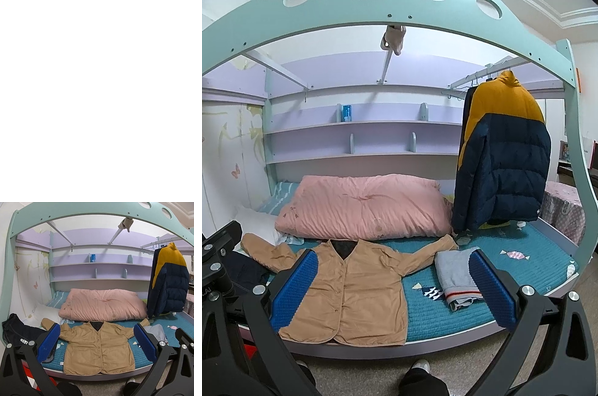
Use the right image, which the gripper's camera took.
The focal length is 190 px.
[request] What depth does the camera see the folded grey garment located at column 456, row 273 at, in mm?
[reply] ~651 mm.
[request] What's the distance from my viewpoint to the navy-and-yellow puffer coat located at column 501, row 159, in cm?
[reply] ~76.1 cm.
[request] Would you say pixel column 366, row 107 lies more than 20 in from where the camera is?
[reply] Yes.
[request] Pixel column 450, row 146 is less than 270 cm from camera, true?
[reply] Yes.
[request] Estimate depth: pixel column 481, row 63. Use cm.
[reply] ~126.4 cm.
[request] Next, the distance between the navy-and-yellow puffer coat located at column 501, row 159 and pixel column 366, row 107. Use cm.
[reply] ~102.6 cm.
